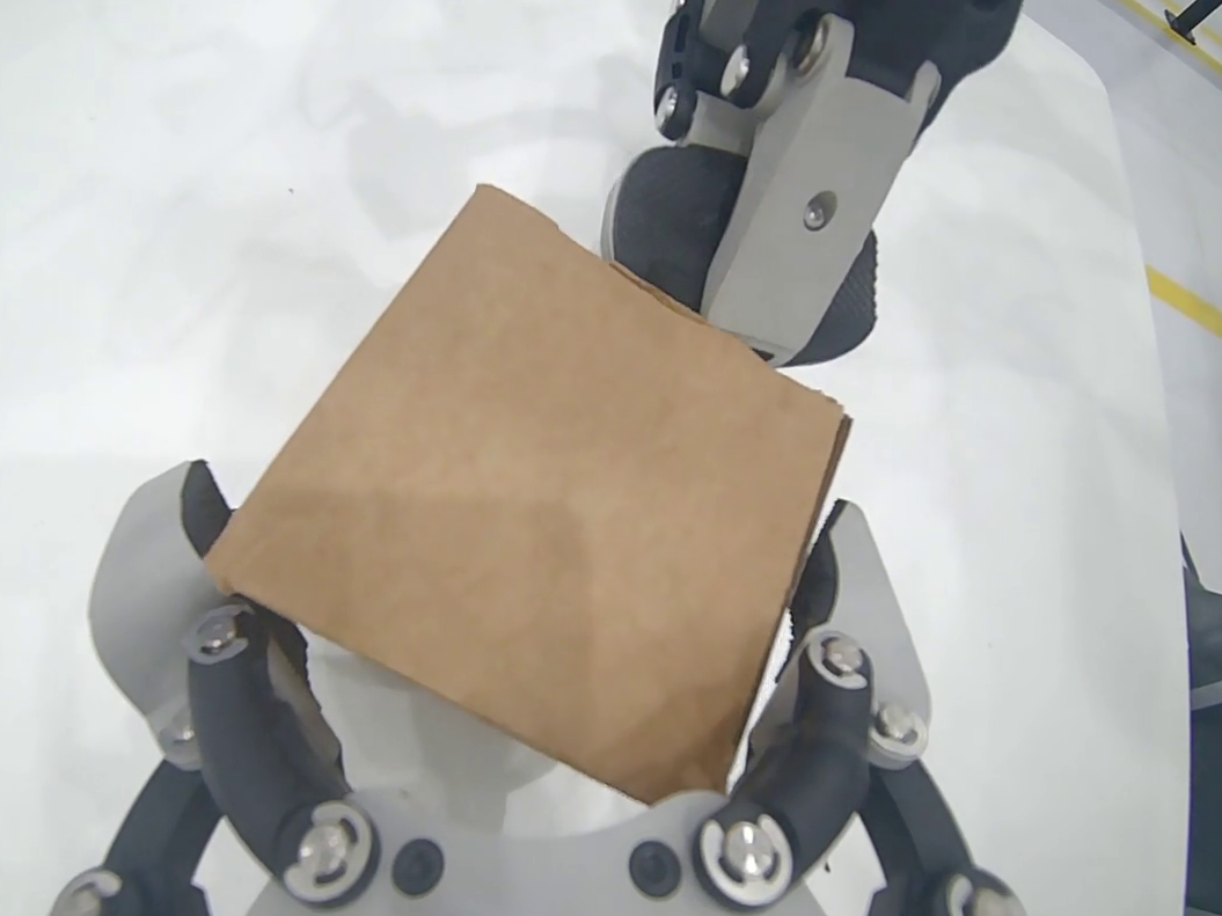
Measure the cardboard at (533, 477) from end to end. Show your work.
True span: about 8.5 cm
Edge pixels: (336, 377), (785, 605)
Span in the image = sqrt((785 - 336)^2 + (605 - 377)^2) = 504 px
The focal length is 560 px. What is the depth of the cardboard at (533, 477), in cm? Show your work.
Depth = focal length * true span / span in the image = 560 * 8.5 / 504 = 9.4 cm
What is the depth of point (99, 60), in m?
0.18
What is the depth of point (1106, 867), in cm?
18.2
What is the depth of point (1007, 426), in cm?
23.4
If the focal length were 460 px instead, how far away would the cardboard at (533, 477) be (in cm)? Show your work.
Depth = focal length * true span / span in the image = 460 * 8.5 / 504 = 7.8 cm
